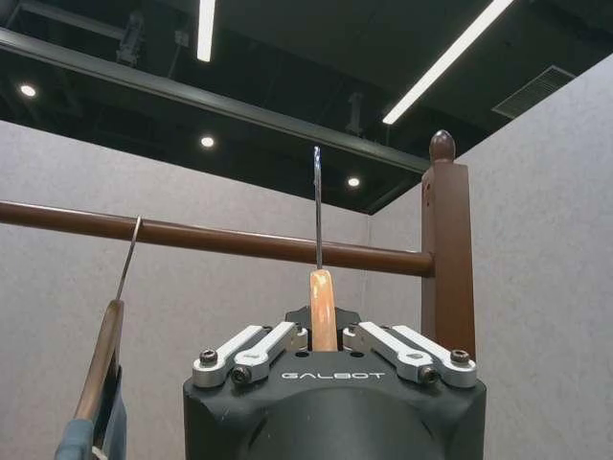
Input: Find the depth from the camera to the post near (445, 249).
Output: 36.3 centimetres
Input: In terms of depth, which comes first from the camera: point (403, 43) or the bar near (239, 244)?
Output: the bar near (239, 244)
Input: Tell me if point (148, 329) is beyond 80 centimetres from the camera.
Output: yes
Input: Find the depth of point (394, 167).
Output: 538.0 centimetres
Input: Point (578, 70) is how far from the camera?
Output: 297.9 centimetres
